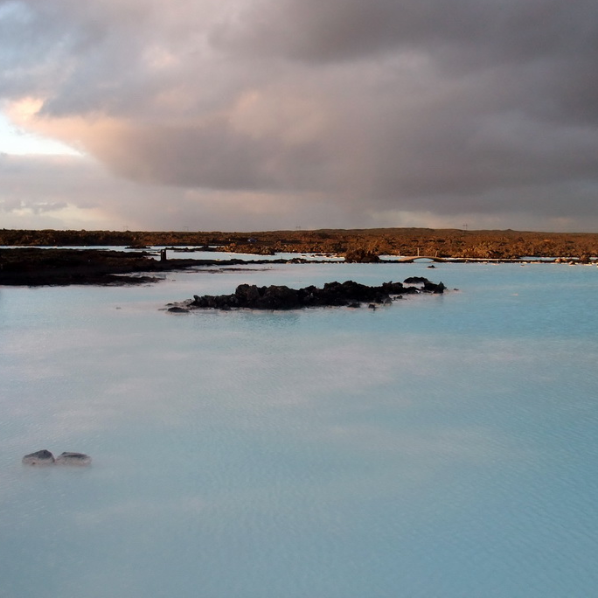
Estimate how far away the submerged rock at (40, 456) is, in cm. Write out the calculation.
Opposite edges: (21, 460), (55, 457)
True span ~ 25.6 cm
Span in pixels = sqrt((55 - 21)**2 + (460 - 457)**2) = 34 px
Focal length ~ 580 px
Distance from the camera = focal length * true span / span in pixels = 580 * 25.6 / 34 = 436.7 cm
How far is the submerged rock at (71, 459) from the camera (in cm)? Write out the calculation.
Opposite edges: (55, 457), (91, 459)
True span ~ 27.2 cm
Span in pixels = sqrt((91 - 55)**2 + (459 - 457)**2) = 36 px
Distance from the camera = focal length * true span / span in pixels = 580 * 27.2 / 36 = 438.2 cm
